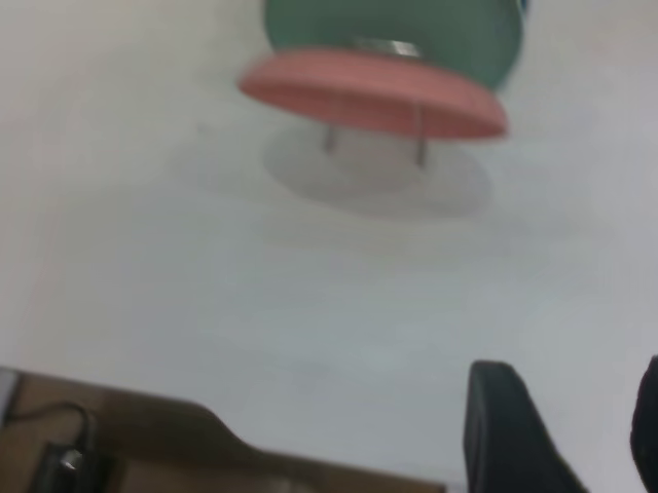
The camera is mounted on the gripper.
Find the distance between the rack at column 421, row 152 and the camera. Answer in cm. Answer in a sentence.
From the lens, the rack at column 421, row 152 is about 56 centimeters away.
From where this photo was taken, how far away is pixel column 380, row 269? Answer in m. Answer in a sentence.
The z-distance from the camera to pixel column 380, row 269 is 0.51 meters.
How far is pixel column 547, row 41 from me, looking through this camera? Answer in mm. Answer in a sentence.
The estimated depth of pixel column 547, row 41 from the camera is 603 millimeters.
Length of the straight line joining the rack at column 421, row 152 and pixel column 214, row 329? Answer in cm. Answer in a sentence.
From the rack at column 421, row 152 to pixel column 214, row 329 it is 24 centimeters.
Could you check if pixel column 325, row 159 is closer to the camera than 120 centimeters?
Yes
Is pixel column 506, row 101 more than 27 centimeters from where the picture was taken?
Yes
